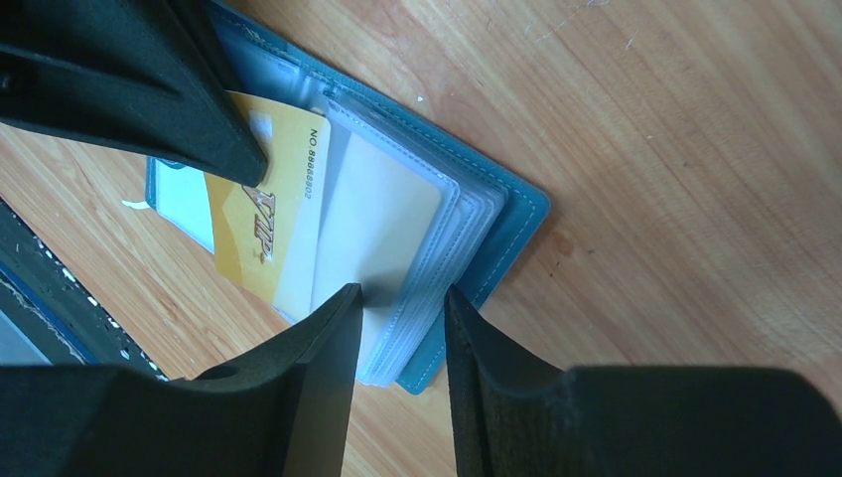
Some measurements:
**Quick check: fingertips to the yellow card, along the approach axis, how far, in mm?**
27 mm.

**In which direction and by how much should the end effector translate sideways to align with the yellow card, in mm?**
50 mm left.

